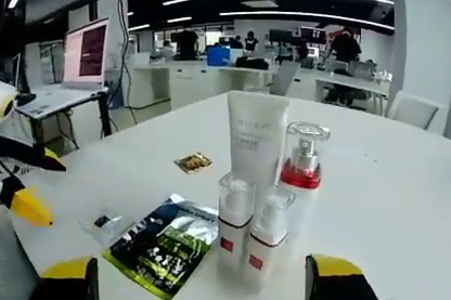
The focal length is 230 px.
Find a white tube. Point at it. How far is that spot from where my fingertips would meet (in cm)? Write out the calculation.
Where the fingertips would meet: pixel (220, 252), depth ≈ 12.8 cm
White tube: pixel (256, 114), depth ≈ 20.3 cm
Forward = object depth - fingertip depth = 20.3 - 12.8 = 7.5 cm
Right of the fingertips ≈ 3.9 cm
Down from the fingertips ≈ -9.6 cm
Total distance = √(forward² + right² + down²) = √(7.5² + 3.9² + (-9.6)²) = 12.8 cm
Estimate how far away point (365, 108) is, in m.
2.658
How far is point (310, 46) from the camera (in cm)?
422.1
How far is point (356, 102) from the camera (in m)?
2.705
